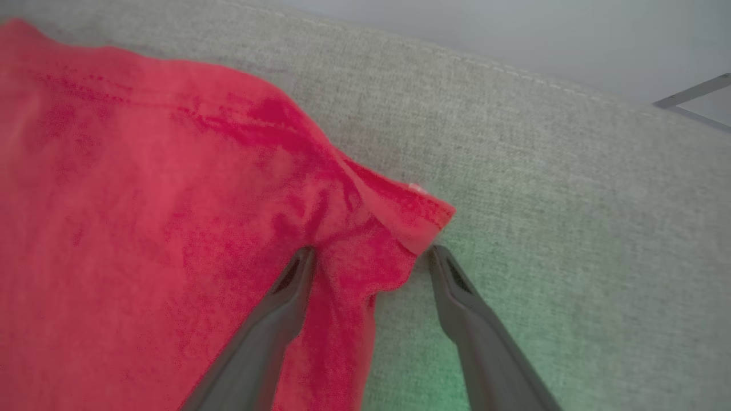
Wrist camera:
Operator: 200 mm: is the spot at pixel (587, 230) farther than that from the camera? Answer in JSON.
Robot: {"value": false}
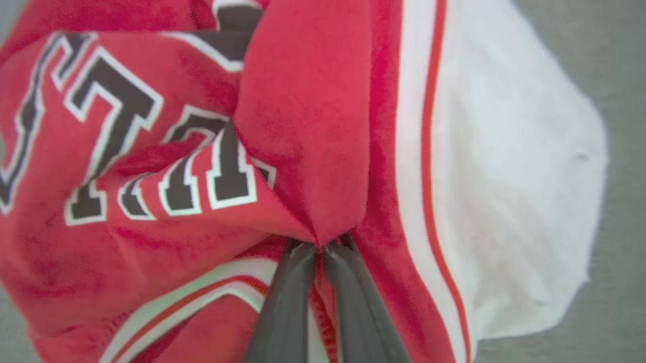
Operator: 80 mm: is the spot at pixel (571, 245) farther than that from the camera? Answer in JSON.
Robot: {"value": true}
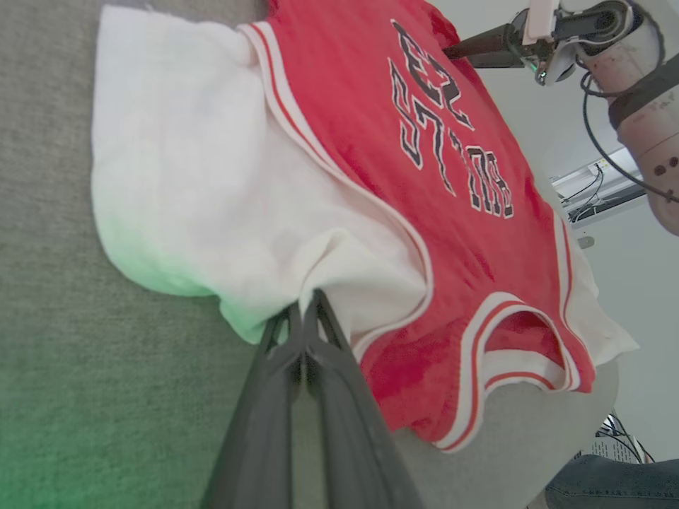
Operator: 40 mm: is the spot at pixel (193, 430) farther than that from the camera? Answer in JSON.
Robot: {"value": true}
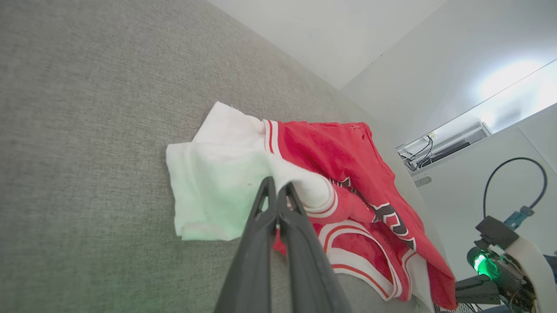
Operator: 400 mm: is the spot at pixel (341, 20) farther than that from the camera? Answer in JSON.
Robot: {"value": true}
